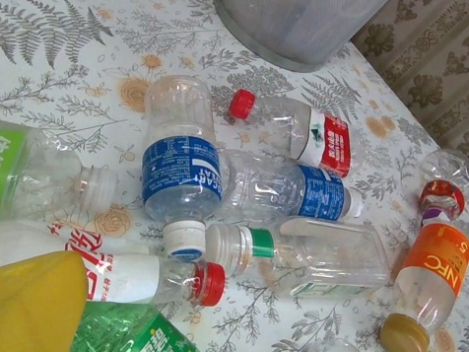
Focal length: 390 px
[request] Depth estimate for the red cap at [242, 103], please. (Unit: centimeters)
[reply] around 41.5cm
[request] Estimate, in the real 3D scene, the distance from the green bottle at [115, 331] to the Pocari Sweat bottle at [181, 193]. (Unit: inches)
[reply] around 4.0in
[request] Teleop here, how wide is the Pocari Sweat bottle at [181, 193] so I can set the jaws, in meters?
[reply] around 0.059m
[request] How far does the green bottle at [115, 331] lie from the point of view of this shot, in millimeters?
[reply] around 208mm
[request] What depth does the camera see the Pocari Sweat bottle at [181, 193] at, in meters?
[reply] around 0.285m
